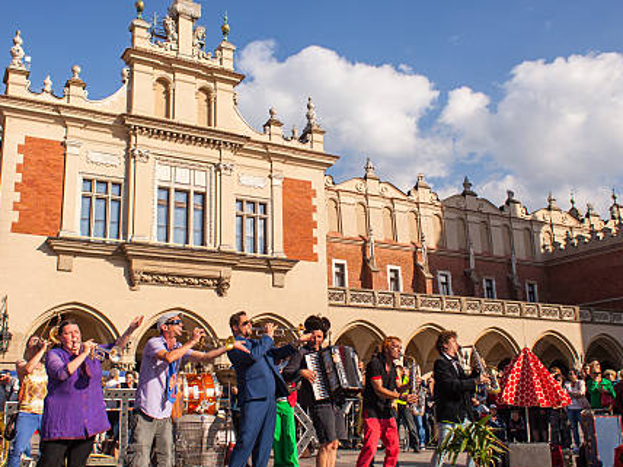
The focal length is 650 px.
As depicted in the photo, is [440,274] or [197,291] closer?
[197,291]

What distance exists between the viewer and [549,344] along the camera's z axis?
3211 centimetres

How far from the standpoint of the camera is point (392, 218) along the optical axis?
32.1 m

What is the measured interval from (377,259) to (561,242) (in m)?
13.7

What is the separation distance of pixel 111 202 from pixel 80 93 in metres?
3.72

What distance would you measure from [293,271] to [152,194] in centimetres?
556

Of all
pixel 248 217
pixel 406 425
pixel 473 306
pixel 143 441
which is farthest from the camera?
pixel 473 306

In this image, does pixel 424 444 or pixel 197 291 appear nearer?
pixel 424 444

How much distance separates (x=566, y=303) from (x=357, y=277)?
13.3 m

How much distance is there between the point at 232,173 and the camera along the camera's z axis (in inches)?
881

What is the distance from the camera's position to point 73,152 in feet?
66.0

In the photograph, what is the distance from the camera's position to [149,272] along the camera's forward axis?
19999mm

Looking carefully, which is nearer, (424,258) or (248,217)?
(248,217)

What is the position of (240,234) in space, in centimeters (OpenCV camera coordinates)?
(-243, 5, 2225)

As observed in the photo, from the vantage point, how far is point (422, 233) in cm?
3239

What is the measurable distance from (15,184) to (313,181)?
1037 centimetres

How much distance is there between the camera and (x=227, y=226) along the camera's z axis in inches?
854

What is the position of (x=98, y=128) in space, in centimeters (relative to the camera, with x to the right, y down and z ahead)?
(-681, -334, 2058)

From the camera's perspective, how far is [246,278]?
21756 millimetres

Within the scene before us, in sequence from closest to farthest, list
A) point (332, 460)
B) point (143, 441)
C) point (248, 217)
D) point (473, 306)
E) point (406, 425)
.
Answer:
point (143, 441), point (332, 460), point (406, 425), point (248, 217), point (473, 306)

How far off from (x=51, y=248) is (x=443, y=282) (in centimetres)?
2004

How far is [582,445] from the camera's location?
382 inches

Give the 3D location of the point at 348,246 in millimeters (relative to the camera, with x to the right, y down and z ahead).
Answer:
(1710, 612, 30126)
